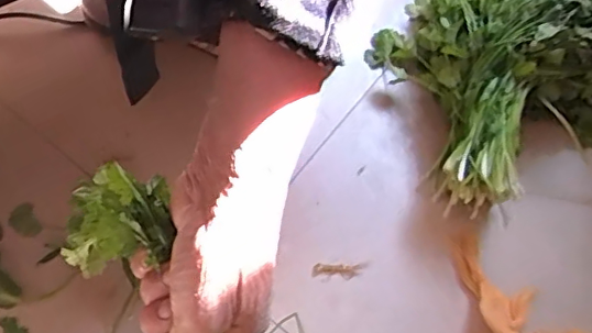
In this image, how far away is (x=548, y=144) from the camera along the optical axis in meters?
0.542

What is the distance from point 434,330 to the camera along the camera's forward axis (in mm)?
461

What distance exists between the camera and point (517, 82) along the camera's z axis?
49.0cm

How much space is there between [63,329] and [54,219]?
84 mm

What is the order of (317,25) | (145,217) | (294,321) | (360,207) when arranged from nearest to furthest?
(317,25), (145,217), (294,321), (360,207)

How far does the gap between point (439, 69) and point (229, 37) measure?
310 mm

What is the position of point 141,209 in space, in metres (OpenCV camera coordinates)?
(-0.078, 0.022, 0.302)

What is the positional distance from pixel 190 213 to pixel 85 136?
26.9 centimetres

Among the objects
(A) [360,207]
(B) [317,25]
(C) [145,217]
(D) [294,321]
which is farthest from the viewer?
(A) [360,207]

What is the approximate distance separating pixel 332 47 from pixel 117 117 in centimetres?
31.5

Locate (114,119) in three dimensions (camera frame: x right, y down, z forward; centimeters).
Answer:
(-15.7, -4.1, 51.5)

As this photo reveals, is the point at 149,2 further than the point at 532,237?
No

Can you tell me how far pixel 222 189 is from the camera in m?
0.262

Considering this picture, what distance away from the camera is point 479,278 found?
18.72 inches

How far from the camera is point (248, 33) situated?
0.847ft

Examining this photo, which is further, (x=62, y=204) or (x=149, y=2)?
(x=62, y=204)

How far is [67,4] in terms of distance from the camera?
0.540m

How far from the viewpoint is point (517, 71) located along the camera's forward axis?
0.493 meters

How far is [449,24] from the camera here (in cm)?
52.4

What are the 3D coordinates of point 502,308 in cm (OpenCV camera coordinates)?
(14.6, 10.2, 46.5)

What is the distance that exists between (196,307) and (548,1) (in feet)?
1.226

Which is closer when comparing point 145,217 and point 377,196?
point 145,217

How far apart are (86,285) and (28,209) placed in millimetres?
79
